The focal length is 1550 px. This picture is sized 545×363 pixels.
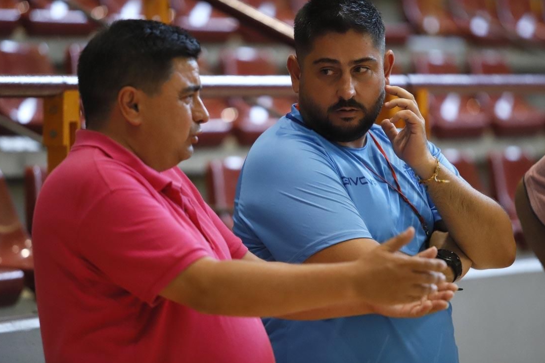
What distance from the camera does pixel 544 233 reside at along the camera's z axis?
158 inches

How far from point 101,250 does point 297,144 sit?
1017 millimetres

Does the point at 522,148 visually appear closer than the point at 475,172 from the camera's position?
No

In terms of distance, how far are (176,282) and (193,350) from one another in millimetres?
207

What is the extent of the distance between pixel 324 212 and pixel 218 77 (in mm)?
1260

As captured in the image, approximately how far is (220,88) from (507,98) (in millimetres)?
7823

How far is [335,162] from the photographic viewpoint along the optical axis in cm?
322

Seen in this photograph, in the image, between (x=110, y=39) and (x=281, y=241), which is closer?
(x=110, y=39)

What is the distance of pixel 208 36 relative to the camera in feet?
31.3

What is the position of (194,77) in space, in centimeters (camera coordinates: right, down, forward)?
(-13, -17, 249)

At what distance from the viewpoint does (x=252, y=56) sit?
30.0 ft

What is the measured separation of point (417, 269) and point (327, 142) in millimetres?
1192

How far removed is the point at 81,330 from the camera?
7.55 feet

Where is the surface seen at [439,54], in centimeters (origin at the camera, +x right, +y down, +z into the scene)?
(123, -94, 1145)

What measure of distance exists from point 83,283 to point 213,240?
368 millimetres

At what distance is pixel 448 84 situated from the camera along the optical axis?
5.32 meters

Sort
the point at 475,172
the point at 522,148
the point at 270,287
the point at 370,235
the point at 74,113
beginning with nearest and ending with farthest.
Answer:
the point at 270,287 → the point at 370,235 → the point at 74,113 → the point at 475,172 → the point at 522,148

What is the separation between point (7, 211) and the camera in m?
5.04

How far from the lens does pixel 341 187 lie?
121 inches

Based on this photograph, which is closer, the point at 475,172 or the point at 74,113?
the point at 74,113

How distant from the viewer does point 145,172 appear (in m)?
2.41

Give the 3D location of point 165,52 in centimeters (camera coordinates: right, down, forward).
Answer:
(-17, -20, 241)

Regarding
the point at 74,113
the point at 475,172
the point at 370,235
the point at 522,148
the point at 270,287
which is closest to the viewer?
the point at 270,287
